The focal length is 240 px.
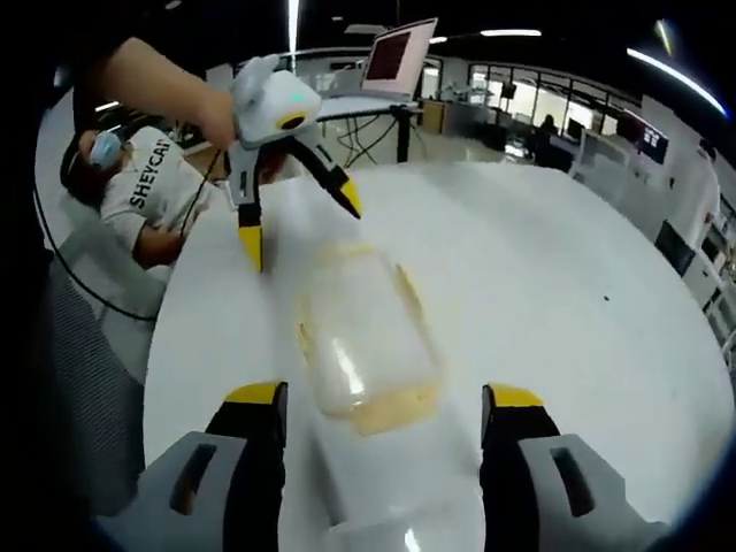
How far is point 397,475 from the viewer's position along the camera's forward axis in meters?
0.13

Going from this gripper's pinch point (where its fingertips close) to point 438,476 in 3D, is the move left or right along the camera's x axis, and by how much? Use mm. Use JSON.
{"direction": "right", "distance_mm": 32}

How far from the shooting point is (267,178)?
242mm

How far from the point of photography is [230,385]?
6.68 inches

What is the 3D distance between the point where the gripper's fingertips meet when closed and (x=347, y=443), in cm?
7.1

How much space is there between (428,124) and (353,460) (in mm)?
5097

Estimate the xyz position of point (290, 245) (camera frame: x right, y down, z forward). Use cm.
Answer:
(-11.4, -4.6, 30.4)

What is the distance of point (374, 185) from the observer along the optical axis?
1.425ft

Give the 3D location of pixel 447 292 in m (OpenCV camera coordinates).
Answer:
(0.074, 0.013, 0.248)

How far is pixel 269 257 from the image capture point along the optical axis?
0.29 metres

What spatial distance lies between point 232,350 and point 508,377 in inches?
9.90

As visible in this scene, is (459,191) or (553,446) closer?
(553,446)

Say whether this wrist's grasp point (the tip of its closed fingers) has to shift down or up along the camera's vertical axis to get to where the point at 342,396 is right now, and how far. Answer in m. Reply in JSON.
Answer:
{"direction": "down", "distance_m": 0.033}

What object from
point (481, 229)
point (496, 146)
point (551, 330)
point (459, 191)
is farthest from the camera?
point (496, 146)

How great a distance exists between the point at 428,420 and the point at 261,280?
0.738ft

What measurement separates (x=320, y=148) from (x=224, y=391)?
258mm

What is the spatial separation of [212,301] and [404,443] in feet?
0.81

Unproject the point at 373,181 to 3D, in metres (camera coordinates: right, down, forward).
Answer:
(-0.008, -0.195, 0.453)

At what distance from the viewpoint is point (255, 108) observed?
147 mm

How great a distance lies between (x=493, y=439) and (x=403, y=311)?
0.17 meters

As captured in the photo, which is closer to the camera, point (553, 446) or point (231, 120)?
point (553, 446)

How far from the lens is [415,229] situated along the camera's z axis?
0.33m

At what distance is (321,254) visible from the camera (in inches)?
11.42

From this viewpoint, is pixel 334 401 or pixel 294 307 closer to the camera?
pixel 334 401

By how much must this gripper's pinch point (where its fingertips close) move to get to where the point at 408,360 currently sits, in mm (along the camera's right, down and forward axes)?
(15, 11, 65)

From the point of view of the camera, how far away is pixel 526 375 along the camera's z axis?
0.584ft

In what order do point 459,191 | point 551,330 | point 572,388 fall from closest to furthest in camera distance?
point 572,388
point 551,330
point 459,191
